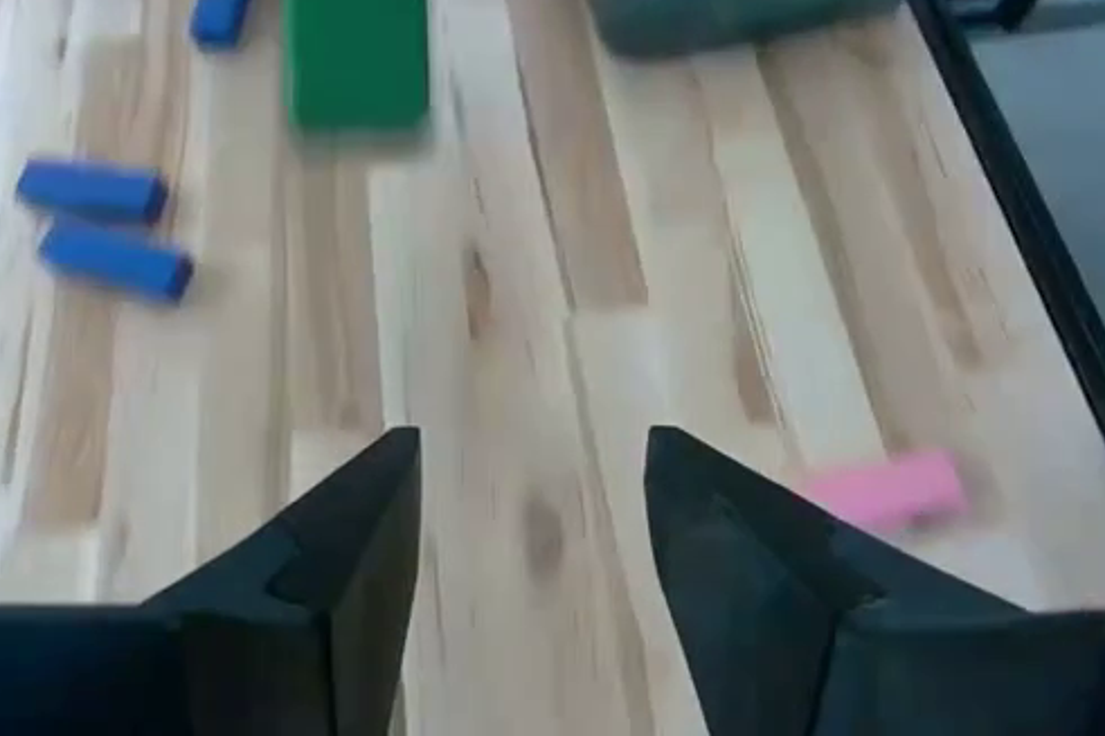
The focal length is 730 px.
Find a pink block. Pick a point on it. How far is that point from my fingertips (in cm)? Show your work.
Where the fingertips would meet: at (540, 465), depth ≈ 11.0 cm
Pink block: at (881, 496), depth ≈ 30.3 cm
Ahead = object depth - fingertip depth = 30.3 - 11.0 = 19.3 cm
Right of the fingertips ≈ 16.0 cm
Down from the fingertips ≈ 4.7 cm
Straight-line distance = √(ahead² + right² + down²) = √(19.3² + 16.0² + 4.7²) = 25.5 cm
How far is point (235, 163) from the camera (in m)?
0.399
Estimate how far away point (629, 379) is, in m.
0.342
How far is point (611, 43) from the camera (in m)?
0.413
